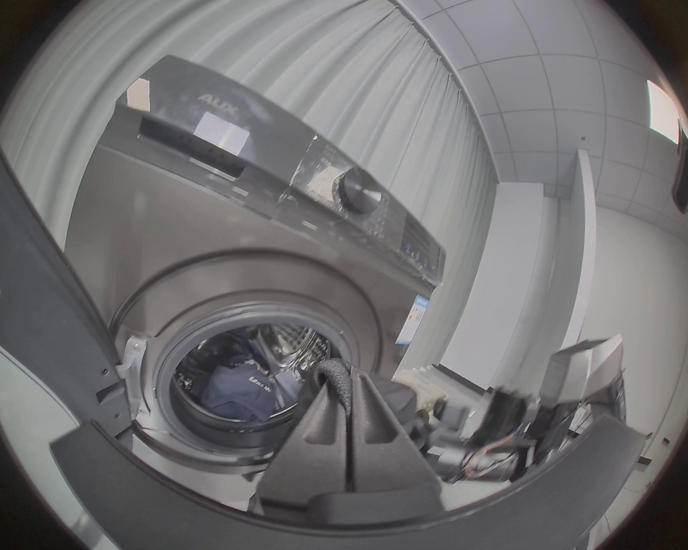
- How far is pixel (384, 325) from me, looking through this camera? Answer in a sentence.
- In camera coordinates, pixel (384, 325) has a depth of 330 millimeters.
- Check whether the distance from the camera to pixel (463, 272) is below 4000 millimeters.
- yes
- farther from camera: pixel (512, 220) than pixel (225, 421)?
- yes
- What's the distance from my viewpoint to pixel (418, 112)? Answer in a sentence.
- The range from the camera to pixel (418, 112) is 970 millimeters.
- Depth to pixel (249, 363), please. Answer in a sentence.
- Seen from the camera, pixel (249, 363) lies at a depth of 519 millimeters.
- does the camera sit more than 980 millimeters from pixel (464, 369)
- yes
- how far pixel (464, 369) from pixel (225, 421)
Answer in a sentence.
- As the crow flies, pixel (464, 369) to pixel (225, 421) is 2565 millimeters.
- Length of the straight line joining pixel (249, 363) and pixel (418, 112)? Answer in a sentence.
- The distance from pixel (249, 363) to pixel (418, 112) is 1680 millimeters.
